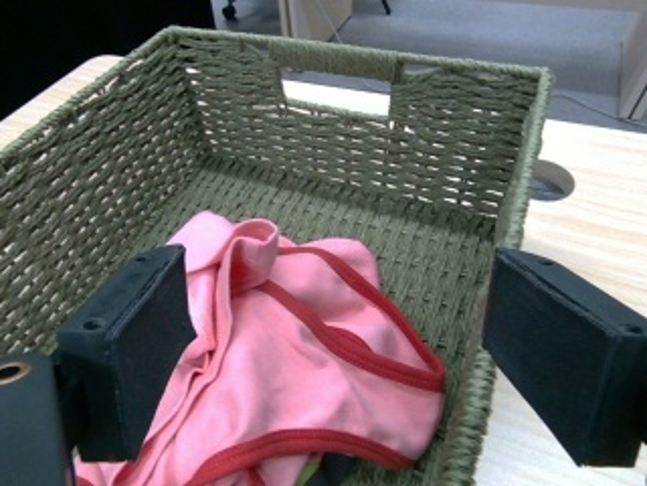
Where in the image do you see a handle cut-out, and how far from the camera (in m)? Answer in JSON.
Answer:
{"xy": [336, 94], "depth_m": 0.448}

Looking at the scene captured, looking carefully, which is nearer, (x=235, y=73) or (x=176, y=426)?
(x=176, y=426)

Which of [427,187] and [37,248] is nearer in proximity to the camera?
[37,248]

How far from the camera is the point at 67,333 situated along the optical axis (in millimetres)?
62

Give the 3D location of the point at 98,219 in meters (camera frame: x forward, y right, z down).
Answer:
(0.290, -0.154, -0.016)

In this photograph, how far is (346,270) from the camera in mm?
264

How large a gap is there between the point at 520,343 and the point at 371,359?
0.464ft

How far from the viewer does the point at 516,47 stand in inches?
69.89

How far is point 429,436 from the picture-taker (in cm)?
21.4

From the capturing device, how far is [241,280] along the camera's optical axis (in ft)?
0.709

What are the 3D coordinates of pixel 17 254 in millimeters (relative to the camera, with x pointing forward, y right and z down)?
(239, -176, 6)

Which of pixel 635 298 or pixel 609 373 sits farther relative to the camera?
pixel 635 298

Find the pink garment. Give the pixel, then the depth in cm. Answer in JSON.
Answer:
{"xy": [302, 355], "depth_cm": 21.1}

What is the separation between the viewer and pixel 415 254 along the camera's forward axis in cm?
30.7

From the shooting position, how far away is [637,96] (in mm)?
1392

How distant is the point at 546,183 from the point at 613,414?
329 millimetres

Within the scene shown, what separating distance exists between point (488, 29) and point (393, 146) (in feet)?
6.195

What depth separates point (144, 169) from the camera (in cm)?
32.0

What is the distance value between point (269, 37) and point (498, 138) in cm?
16.0
